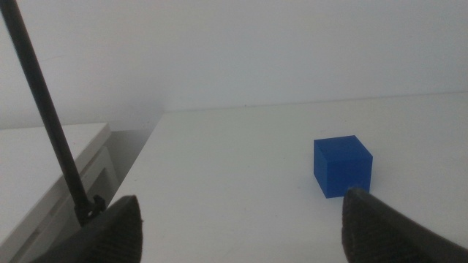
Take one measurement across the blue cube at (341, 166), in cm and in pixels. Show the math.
Physical span ≈ 6.8 cm
Edges: (314, 169), (371, 163)
Span in the image = sqrt((371 - 314)^2 + (169 - 163)^2) = 57 px
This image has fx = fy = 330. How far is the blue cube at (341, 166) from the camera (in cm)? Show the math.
Distance = focal length * physical span / span in the image = 330 * 6.8 / 57 = 39.4 cm
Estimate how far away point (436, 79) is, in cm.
60.2
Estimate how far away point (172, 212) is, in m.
0.40
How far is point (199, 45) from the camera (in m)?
0.60
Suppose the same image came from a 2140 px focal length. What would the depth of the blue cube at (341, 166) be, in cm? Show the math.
Distance = focal length * physical span / span in the image = 2140 * 6.8 / 57 = 255.3 cm
